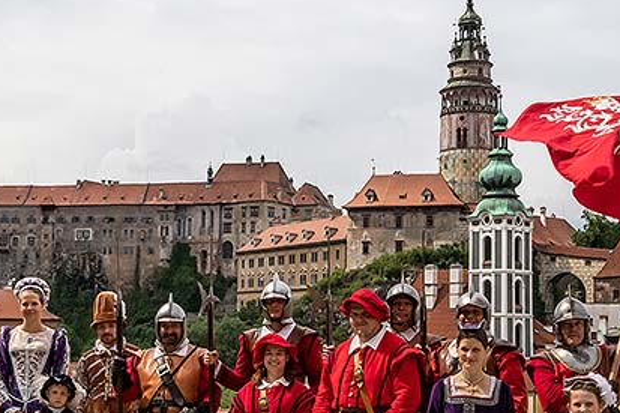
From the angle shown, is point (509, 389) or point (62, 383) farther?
point (62, 383)

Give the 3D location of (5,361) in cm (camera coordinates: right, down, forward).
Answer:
(-195, 99, 692)

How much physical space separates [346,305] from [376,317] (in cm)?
21

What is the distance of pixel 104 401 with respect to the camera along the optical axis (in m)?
6.95

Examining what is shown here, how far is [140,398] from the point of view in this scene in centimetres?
676

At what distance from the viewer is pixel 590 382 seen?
488 cm

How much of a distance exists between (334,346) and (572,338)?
1554 millimetres

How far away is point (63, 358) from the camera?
695cm

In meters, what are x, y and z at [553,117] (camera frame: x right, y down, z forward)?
(1.29, -0.47, 5.78)

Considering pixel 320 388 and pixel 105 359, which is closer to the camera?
pixel 320 388

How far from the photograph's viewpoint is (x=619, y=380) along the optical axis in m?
5.69

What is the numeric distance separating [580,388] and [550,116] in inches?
63.1

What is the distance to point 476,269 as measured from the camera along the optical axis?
234 ft

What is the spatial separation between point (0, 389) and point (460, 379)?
319 centimetres

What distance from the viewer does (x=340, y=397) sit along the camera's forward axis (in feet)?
19.0

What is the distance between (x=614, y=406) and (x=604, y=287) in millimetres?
75591

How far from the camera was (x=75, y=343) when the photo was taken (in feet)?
260

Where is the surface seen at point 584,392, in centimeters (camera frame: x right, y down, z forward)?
(125, 85, 485)

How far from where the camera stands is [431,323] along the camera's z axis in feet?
170

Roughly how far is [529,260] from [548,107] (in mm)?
66928
